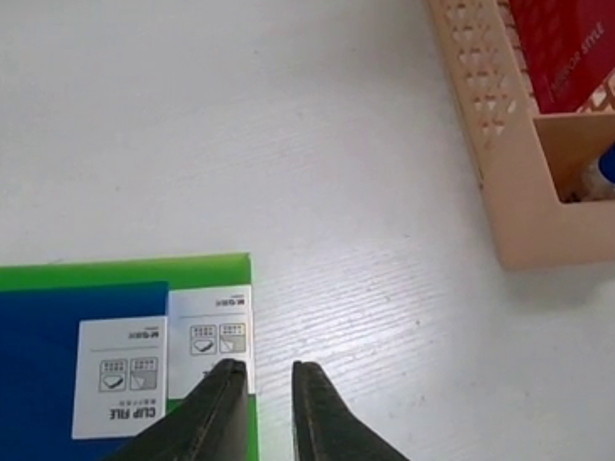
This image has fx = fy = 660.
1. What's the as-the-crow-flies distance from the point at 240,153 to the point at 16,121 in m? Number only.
0.162
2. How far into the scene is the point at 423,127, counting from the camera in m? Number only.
0.504
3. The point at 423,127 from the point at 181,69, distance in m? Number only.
0.188
